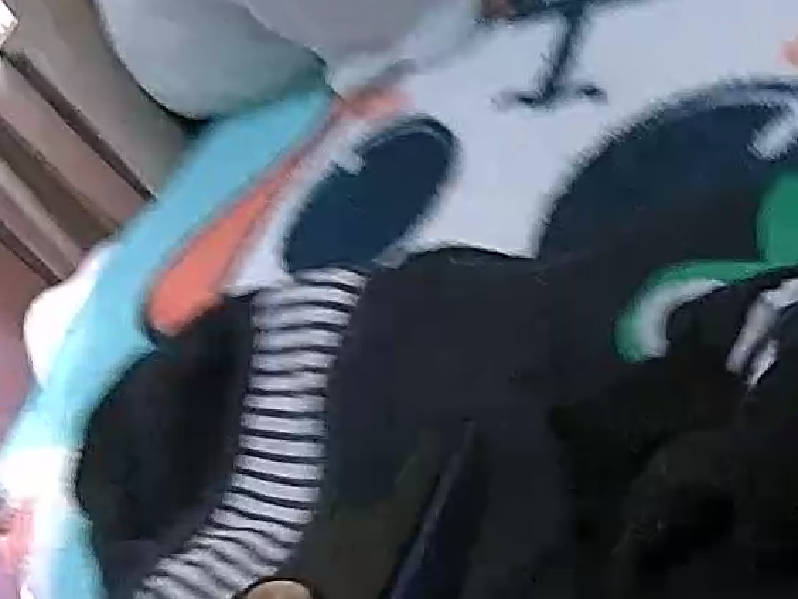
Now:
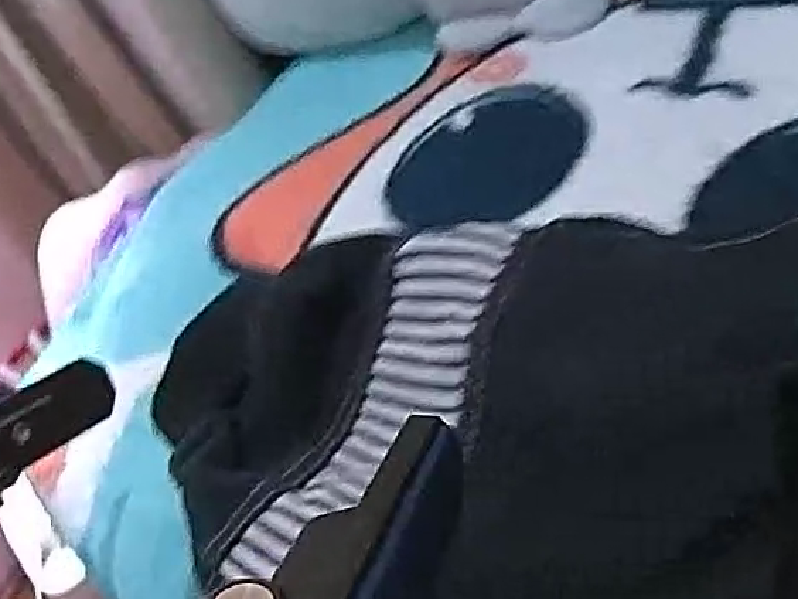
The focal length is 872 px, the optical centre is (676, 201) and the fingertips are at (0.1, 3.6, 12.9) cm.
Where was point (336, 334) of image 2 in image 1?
[222, 395]
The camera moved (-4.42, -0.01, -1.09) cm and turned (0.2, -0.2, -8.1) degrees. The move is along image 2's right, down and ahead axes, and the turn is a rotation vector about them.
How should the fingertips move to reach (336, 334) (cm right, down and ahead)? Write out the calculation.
In image 1: (222, 395)
Lens distortion: too large to triangulate
Depth by eye: about 24.8 cm
Right of the camera: about -10.3 cm
Down from the camera: about 4.0 cm
From the fingertips = (right, down, depth) - fingertips = (-10.3, 4.0, 24.8) - (0.1, 3.6, 12.9) = (-10.4, 0.4, 11.9) cm
If I closed now, would that point be between the fingertips? no
